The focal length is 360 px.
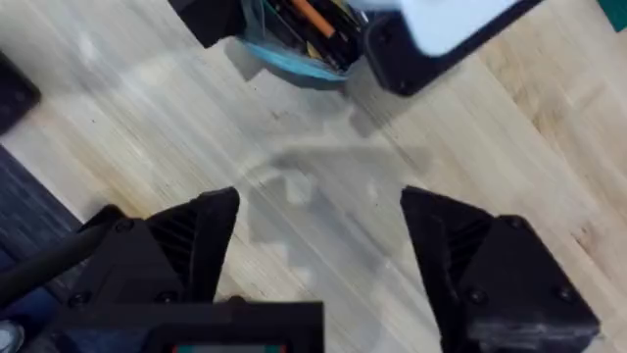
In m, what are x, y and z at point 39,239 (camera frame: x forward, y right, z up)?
(1.237, -0.964, -0.237)

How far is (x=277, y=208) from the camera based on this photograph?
0.405 metres

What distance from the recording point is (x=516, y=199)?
1.368ft

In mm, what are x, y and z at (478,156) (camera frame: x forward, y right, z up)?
(409, 183, 17)

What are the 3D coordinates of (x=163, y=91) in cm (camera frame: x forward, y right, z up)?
(38.6, -16.7, 8.6)

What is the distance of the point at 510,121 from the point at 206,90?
34.2 centimetres

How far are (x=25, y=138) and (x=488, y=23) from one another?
1.494ft

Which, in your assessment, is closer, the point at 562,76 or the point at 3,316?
the point at 562,76

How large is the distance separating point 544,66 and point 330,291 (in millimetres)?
353

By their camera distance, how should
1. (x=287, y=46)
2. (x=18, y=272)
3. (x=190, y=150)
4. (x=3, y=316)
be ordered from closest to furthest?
(x=18, y=272) → (x=287, y=46) → (x=190, y=150) → (x=3, y=316)

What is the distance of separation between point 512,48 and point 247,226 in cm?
35.7

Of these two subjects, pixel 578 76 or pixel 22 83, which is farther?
pixel 578 76

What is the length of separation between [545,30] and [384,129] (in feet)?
0.685

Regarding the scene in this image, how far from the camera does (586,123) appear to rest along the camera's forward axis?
410 mm

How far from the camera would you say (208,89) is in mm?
388

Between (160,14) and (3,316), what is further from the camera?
(3,316)

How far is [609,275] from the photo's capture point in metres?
0.433

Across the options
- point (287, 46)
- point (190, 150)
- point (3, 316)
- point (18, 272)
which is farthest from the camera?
point (3, 316)

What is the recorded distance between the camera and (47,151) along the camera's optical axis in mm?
386

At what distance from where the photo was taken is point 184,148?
393 mm

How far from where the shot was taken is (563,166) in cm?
41.5

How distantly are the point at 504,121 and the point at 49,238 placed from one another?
4.729ft

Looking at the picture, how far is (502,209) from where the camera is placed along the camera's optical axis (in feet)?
1.370
